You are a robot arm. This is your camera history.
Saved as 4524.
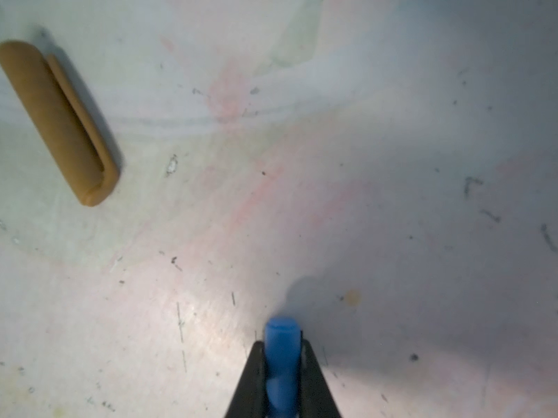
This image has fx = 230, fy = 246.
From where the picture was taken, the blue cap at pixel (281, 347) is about 8 cm away.
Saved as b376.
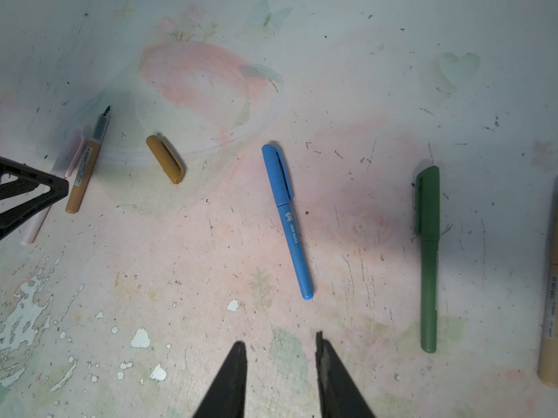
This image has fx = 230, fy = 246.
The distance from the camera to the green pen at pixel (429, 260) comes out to 19 cm.
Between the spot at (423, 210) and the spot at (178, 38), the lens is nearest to the spot at (423, 210).
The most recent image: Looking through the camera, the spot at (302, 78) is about 25 cm away.
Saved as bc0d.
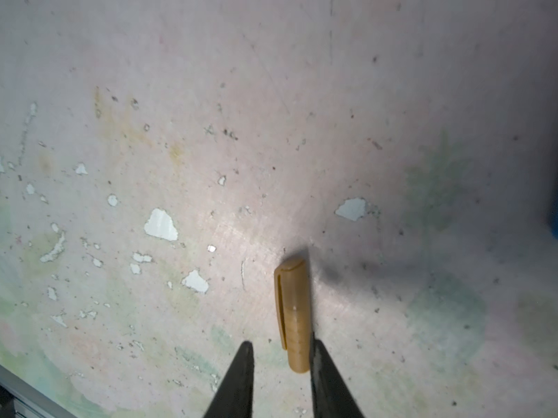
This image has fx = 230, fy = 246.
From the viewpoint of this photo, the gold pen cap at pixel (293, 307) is 11 cm away.
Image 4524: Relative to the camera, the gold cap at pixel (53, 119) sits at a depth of 9 cm.
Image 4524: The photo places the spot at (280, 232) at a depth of 9 cm.
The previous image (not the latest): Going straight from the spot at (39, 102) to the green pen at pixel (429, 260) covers 48 cm.
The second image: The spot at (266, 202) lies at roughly 23 cm from the camera.
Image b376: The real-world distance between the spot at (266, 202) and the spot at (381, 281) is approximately 12 cm.
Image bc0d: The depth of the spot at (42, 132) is 13 cm.
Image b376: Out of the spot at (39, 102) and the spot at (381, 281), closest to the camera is the spot at (381, 281).
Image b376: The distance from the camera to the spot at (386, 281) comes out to 20 cm.
